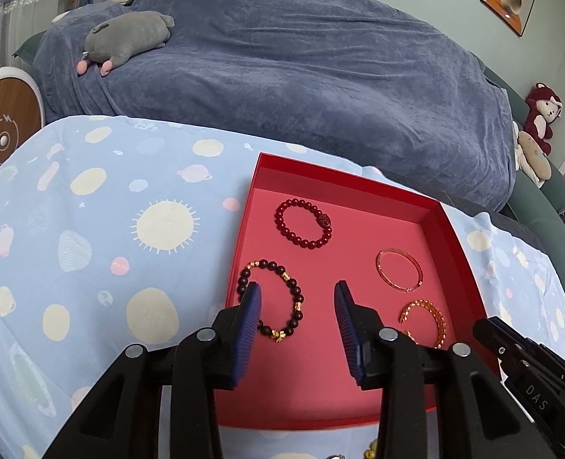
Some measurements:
Query: Is it the spot at <472, 221> or the spot at <473, 346> that's farther from the camera? Return JSON.
Result: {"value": "spot at <472, 221>"}
Query: Is the spot at <126, 210> out past 10 centimeters from the camera? Return JSON.
Result: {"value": true}
Query: The spot at <374, 428> — depth, in centimetres? Return JSON.
Result: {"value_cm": 14.3}
Query: Quick one: depth of the spot at <120, 104>, in centimetres? Return JSON.
Result: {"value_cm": 63.1}
Query: Could you check if the spot at <378, 384> is closer to the camera than 9 centimeters? Return JSON.
Result: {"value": true}
